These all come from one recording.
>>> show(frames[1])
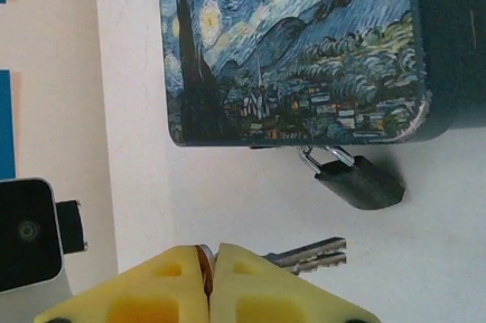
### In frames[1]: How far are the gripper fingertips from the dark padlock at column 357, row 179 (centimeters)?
roughly 12.8 cm

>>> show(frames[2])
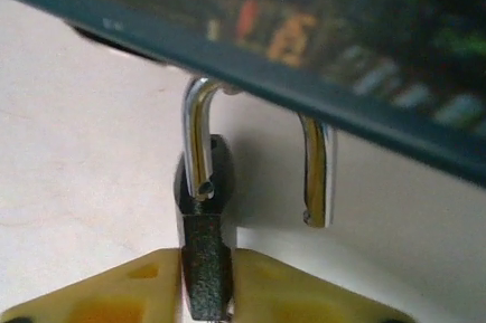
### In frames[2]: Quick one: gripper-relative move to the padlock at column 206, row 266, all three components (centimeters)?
0.0 cm left, then 0.7 cm up, then 0.5 cm back

